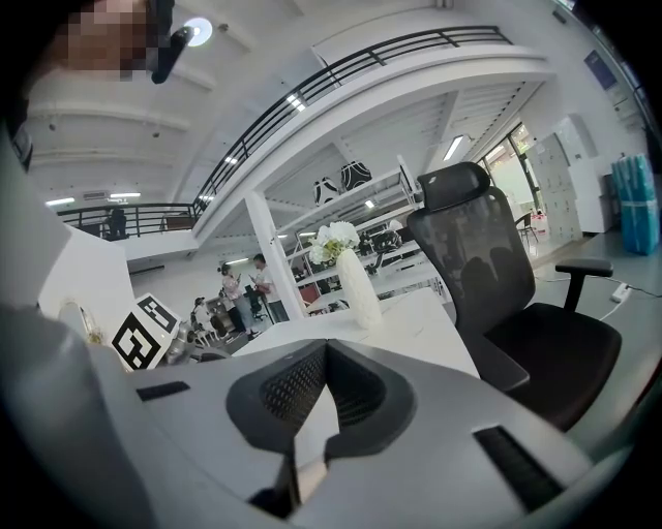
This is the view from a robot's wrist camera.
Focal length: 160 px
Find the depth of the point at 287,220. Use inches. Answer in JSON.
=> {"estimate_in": 185.2}
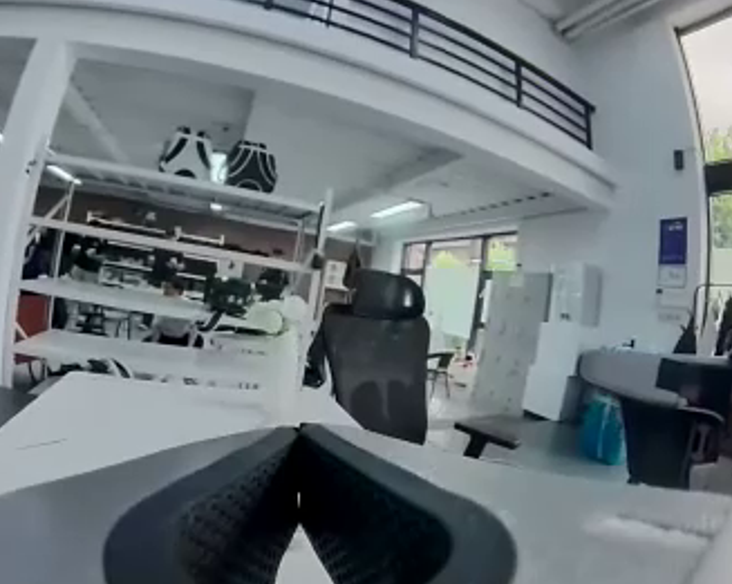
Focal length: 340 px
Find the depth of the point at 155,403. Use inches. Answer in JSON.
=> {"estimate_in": 25.4}
